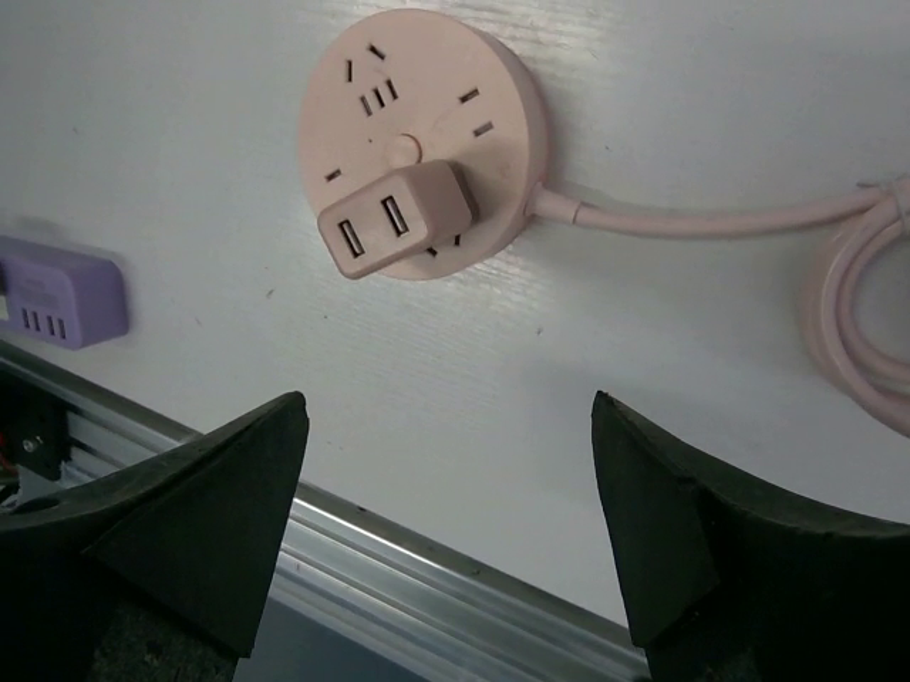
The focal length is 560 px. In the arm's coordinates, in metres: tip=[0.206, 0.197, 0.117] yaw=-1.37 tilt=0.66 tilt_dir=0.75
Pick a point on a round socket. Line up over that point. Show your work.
Round socket: at (413, 85)
Going straight down, the gripper lands at: (549, 308)
Error right in the image: about -0.048 m
Error up in the image: about 0.088 m
Image right, in the arm's axes = (cos(yaw), sin(yaw)) = (cos(-1.37), sin(-1.37)) = (0.199, -0.980)
Image up, in the arm's axes = (-sin(yaw), cos(yaw)) = (0.980, 0.199)
Move = error right * image right + error up * image up = -0.048 * (0.199, -0.980) + 0.088 * (0.980, 0.199) = (0.077, 0.065) m
Target = tip + move = (0.206, 0.197) + (0.077, 0.065) = (0.283, 0.262) m
Distance to move = sqrt(0.077^2 + 0.065^2) = 0.101 m
Lined up to begin with (within 0.02 m)? 0.101 >= 0.02, so no
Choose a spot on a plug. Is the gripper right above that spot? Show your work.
Plug: at (415, 206)
Going straight down, the gripper lands at: (549, 308)
Error right in the image: about -0.025 m
Error up in the image: about 0.049 m
Image right, in the arm's axes = (cos(yaw), sin(yaw)) = (cos(-1.37), sin(-1.37)) = (0.199, -0.980)
Image up, in the arm's axes = (-sin(yaw), cos(yaw)) = (0.980, 0.199)
Move = error right * image right + error up * image up = -0.025 * (0.199, -0.980) + 0.049 * (0.980, 0.199) = (0.043, 0.034) m
Target = tip + move = (0.206, 0.197) + (0.043, 0.034) = (0.249, 0.231) m
Distance to move = sqrt(0.043^2 + 0.034^2) = 0.055 m
Lined up (within 0.02 m)? 0.055 >= 0.02, so no
